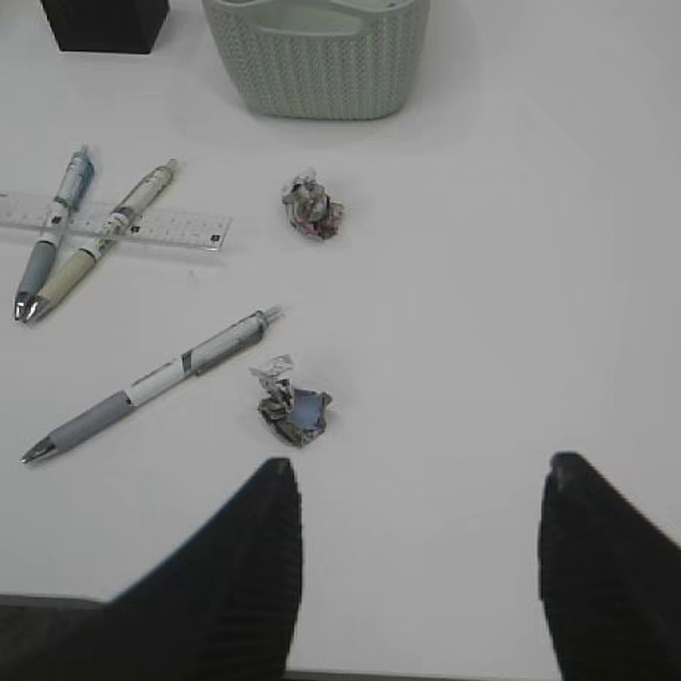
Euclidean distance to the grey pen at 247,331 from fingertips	12 in.
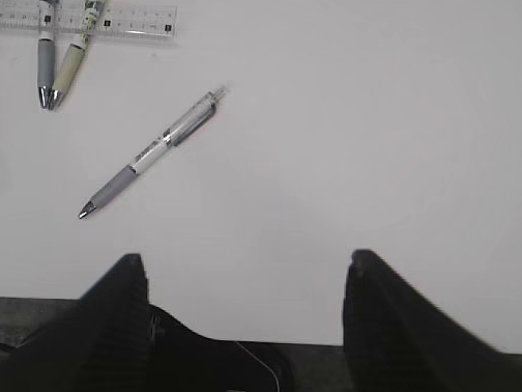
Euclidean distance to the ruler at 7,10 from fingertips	15 in.
